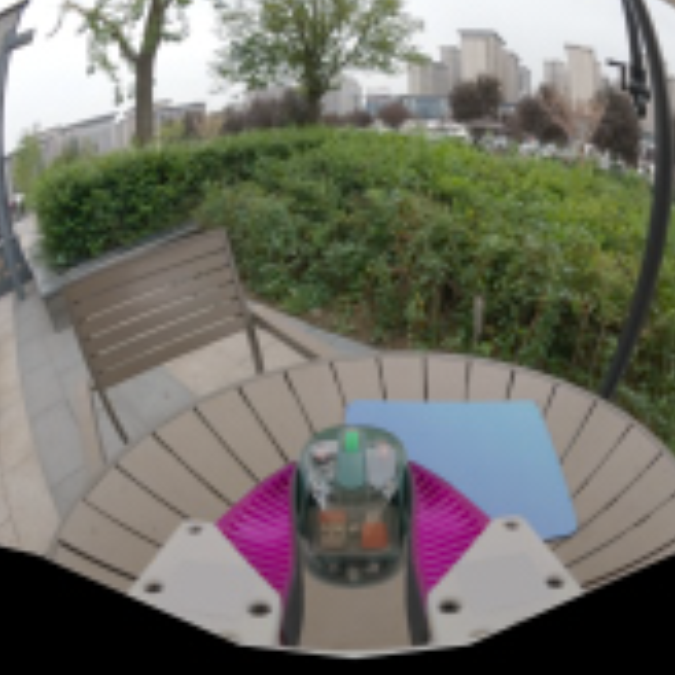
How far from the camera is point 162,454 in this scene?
1.300 ft

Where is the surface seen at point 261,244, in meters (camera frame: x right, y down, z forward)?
(-0.515, -0.619, 2.331)

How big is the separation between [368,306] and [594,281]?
122.5 centimetres

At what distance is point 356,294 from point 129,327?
1.45 metres

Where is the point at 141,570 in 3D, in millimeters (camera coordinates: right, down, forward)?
(-198, 232, 259)

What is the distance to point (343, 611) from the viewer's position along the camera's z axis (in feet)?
0.79

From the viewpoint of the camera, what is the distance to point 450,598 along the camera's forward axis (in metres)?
0.07

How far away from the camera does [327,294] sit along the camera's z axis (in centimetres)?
221.4

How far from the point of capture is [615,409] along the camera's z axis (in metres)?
0.40

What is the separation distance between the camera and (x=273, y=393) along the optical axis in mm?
495

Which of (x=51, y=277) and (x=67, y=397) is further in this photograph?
(x=51, y=277)

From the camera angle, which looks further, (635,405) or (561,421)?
(635,405)

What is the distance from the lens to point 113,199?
8.123ft

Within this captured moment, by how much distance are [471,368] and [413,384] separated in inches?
3.95

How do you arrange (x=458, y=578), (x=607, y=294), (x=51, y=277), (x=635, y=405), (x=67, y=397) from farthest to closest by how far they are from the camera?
(x=51, y=277)
(x=67, y=397)
(x=607, y=294)
(x=635, y=405)
(x=458, y=578)

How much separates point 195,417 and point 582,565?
0.50m

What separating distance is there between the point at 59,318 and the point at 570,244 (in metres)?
3.28

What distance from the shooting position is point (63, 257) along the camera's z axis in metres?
2.33

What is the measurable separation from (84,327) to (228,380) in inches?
41.04

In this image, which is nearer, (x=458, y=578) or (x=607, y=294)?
(x=458, y=578)

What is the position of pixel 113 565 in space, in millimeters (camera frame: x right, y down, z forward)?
(-236, 236, 254)

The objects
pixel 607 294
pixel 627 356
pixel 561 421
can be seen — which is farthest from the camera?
pixel 607 294

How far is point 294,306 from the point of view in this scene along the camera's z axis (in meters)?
2.27
